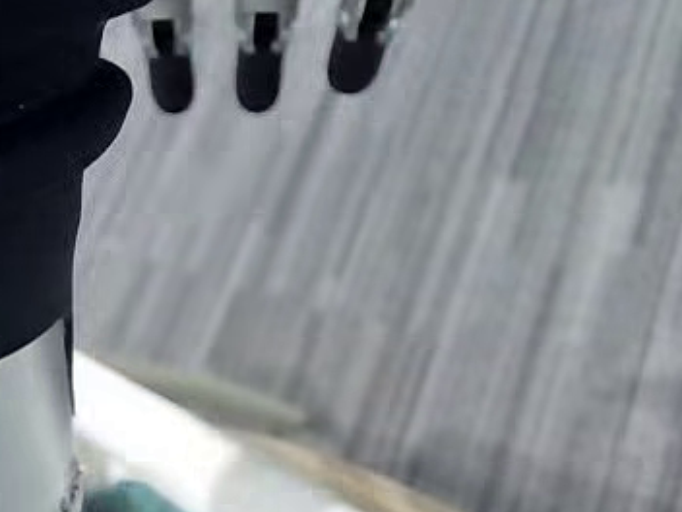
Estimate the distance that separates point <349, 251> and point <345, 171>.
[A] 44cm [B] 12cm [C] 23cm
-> [B] 12cm
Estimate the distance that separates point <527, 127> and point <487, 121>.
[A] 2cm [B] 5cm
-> [B] 5cm
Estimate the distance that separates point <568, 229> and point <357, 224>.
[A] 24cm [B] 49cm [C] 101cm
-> [A] 24cm
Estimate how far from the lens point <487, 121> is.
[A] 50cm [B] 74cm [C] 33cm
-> [B] 74cm
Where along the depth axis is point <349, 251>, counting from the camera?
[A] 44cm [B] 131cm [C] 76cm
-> [C] 76cm
